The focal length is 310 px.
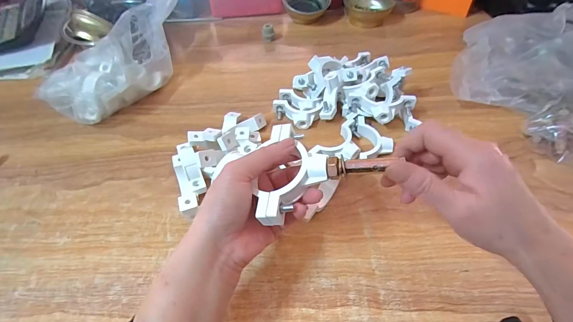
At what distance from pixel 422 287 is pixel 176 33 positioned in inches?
24.19

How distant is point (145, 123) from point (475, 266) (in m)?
0.443

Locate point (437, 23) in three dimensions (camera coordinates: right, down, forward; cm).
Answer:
(30.9, -28.2, 63.2)

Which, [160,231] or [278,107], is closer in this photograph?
[160,231]

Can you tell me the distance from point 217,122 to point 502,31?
471mm

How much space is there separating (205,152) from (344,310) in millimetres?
211

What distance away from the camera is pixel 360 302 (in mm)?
279

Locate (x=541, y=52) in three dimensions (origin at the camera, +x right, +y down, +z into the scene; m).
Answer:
(0.370, -0.157, 0.448)

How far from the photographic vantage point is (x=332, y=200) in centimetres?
35.2

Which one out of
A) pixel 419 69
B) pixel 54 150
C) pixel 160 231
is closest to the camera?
pixel 160 231

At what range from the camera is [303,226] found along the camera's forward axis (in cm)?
32.9

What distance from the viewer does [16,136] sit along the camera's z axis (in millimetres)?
448

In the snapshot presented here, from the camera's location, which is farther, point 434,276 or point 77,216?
point 77,216

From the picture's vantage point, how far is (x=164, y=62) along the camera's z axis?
1.631ft

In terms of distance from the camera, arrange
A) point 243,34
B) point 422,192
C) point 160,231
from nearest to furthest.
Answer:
point 422,192
point 160,231
point 243,34

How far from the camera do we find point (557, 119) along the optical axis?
0.388 metres

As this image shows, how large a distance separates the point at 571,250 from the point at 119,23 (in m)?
0.570

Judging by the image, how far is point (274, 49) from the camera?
593mm

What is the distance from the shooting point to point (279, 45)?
23.62 inches

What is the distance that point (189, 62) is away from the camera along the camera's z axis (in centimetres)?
55.7

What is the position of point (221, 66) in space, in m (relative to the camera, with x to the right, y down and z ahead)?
(-0.115, -0.167, 0.546)

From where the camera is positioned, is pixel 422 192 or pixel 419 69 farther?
pixel 419 69

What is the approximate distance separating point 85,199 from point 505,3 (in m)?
0.788
